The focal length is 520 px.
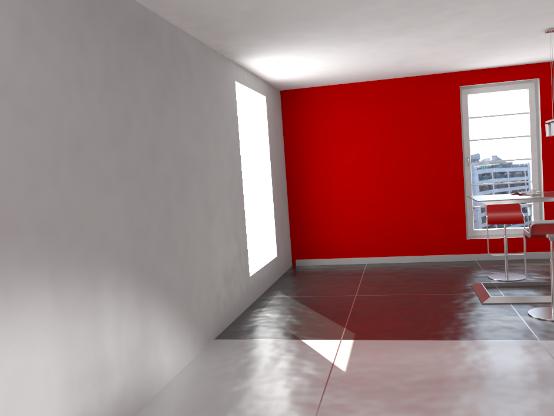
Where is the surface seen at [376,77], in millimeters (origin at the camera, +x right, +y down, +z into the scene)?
(1356, -1777, 7106)

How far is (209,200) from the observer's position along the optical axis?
4.60 metres

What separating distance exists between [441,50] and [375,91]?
173 cm

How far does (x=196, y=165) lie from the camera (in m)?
4.36

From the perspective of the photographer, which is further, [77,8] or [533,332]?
[533,332]

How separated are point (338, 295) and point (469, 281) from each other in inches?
60.8

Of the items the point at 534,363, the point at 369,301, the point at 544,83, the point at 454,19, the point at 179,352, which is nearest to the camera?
the point at 534,363

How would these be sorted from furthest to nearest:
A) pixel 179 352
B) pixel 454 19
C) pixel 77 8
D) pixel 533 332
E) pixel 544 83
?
pixel 544 83
pixel 454 19
pixel 533 332
pixel 179 352
pixel 77 8

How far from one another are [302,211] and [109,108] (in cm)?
487

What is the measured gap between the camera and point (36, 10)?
2505 millimetres

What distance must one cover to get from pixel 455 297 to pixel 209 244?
262cm

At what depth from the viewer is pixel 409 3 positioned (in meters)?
3.93

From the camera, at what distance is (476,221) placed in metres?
7.30

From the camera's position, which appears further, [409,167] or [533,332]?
[409,167]

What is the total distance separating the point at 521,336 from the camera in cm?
404

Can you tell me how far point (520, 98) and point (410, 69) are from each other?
5.45ft

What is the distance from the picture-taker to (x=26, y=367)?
7.57ft

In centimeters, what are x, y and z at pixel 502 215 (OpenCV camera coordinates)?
(257, 8, 593)

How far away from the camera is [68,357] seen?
2.60 m

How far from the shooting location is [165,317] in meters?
3.65

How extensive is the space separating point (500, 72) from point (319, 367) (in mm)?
5140

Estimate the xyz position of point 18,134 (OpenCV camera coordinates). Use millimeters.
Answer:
(-1153, -327, 2340)

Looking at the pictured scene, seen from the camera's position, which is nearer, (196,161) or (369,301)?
(196,161)
